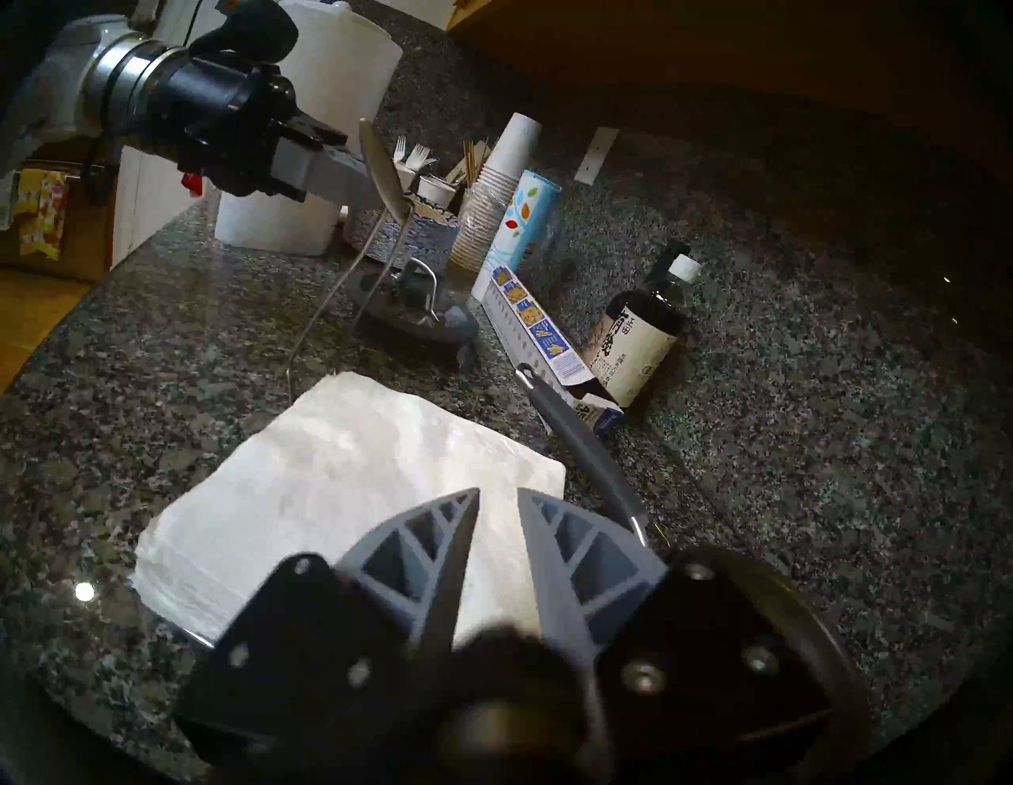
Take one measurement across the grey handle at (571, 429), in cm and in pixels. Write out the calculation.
Physical size ≈ 15.9 cm
Edges: (525, 363), (644, 531)
Size in pixels = √((644 − 525)² + (531 − 363)²) = 206 px
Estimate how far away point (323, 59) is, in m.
0.348
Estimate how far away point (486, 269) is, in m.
0.619
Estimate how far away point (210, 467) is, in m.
0.201
